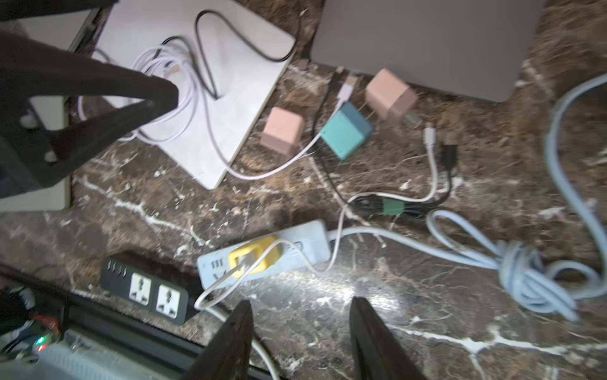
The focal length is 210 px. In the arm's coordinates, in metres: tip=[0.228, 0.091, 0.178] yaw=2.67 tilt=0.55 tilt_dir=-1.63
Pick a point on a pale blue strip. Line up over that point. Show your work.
Pale blue strip: at (305, 243)
Where the gripper would land: (335, 241)
Error right in the image ≈ -0.034 m
Error up in the image ≈ -0.003 m
Image right, in the arm's axes = (cos(yaw), sin(yaw)) = (cos(2.67), sin(2.67)) = (-0.891, 0.454)
Image up, in the arm's axes = (-sin(yaw), cos(yaw)) = (-0.454, -0.891)
Move = error right × image right + error up × image up = -0.034 × (-0.891, 0.454) + (-0.003) × (-0.454, -0.891) = (0.032, -0.013) m
Goal = tip + move = (0.228, 0.091) + (0.032, -0.013) = (0.260, 0.078) m
Length of the move = √(0.032² + (-0.013)²) = 0.035 m
Lined up to begin with (within 0.02 m)? 0.035 ≥ 0.02, so no
